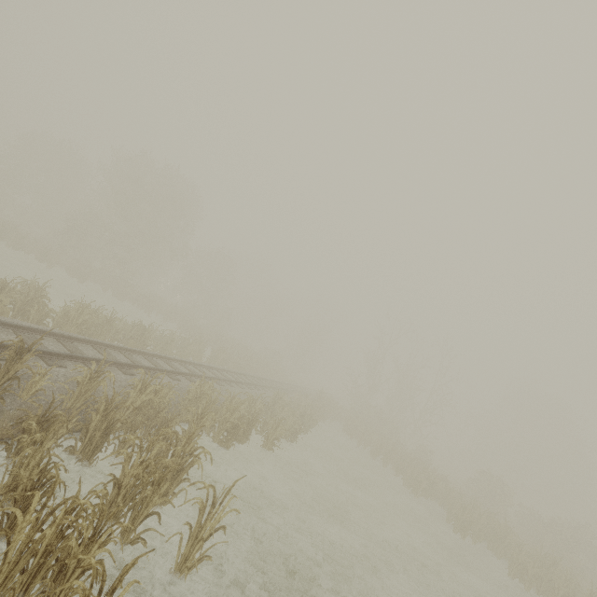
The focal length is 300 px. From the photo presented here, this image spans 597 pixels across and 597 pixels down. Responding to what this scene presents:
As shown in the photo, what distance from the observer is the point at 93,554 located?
12.4 ft

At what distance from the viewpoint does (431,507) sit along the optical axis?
19.0 meters

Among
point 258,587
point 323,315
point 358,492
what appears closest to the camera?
point 258,587

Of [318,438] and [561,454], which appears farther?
[561,454]

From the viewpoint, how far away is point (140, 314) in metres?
28.3

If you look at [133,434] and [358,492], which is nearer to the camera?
[133,434]

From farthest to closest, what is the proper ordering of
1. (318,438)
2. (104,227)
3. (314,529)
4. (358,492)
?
(104,227) → (318,438) → (358,492) → (314,529)

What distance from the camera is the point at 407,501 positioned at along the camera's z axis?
17.7 m

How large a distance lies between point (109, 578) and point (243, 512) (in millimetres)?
4153

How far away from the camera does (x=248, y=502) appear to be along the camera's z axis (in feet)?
29.1

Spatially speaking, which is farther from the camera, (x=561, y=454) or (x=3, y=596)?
(x=561, y=454)

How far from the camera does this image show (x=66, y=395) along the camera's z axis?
7.25m

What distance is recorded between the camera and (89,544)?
12.7ft

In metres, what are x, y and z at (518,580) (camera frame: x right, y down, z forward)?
(10.84, 13.93, 14.73)

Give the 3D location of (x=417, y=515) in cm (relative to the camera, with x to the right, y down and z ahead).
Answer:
(649, 1183, 1628)
